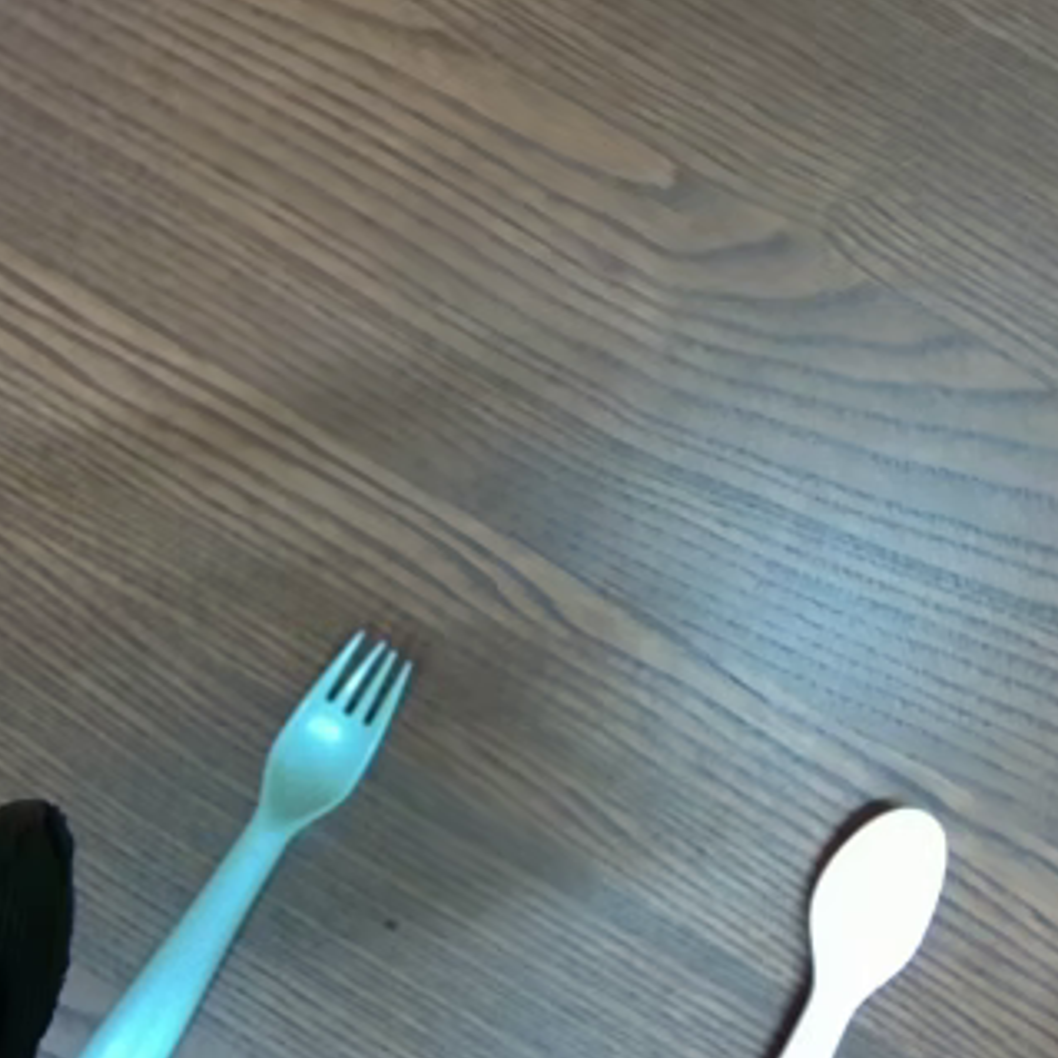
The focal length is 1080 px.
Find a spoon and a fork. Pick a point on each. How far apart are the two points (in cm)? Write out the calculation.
Spoon: pixel (880, 883), depth ~ 30.5 cm
Fork: pixel (333, 734), depth ~ 29.8 cm
Difference in the image plane ~ 16.0 cm
Depth difference = 30.5 - 29.8 = 0.7 cm
Total distance = sqrt(difference in the image plane**2 + depth difference**2) = sqrt(16.0**2 + 0.7**2) = 16.0 cm
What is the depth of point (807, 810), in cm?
31.0
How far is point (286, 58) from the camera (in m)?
0.32
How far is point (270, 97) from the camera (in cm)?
32.1
